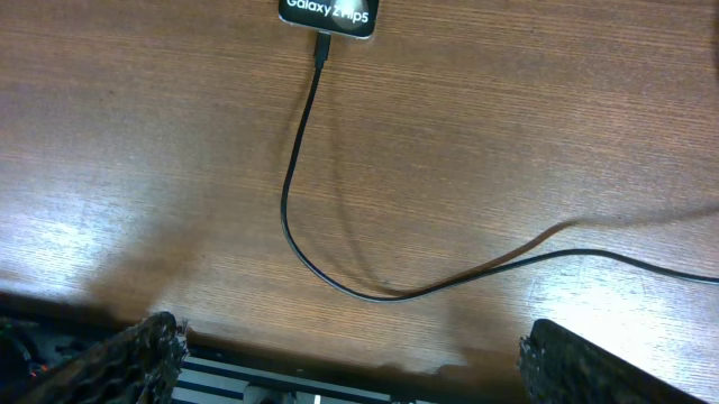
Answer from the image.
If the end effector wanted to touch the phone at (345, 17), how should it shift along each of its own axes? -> left by 1.0 cm, then up by 8.3 cm, then forward by 23.2 cm
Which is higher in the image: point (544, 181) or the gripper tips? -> point (544, 181)
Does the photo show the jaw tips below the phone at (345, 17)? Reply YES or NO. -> YES
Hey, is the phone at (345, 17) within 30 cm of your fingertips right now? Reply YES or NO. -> YES
